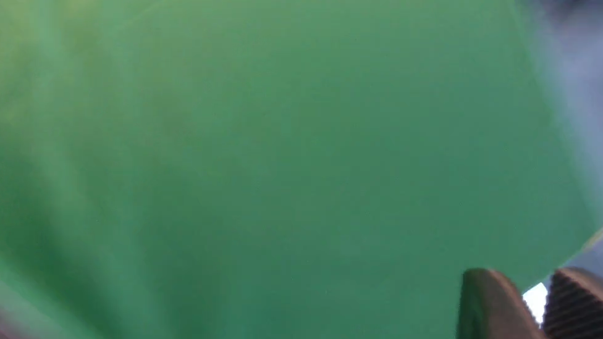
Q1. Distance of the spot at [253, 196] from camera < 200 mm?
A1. Nope

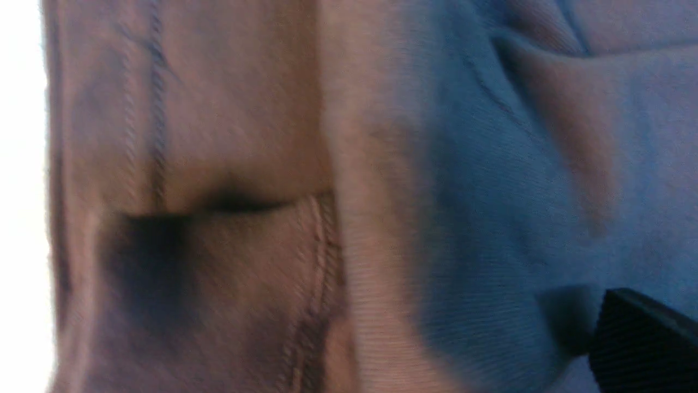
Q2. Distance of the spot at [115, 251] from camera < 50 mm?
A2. Nope

